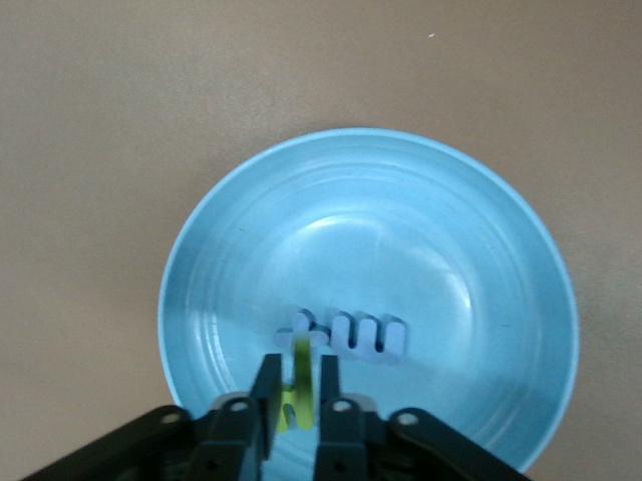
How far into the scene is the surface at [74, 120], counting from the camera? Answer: 22.1 centimetres
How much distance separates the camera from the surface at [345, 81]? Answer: 19.8 centimetres
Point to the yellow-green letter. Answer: [298, 386]
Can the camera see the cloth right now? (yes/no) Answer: no
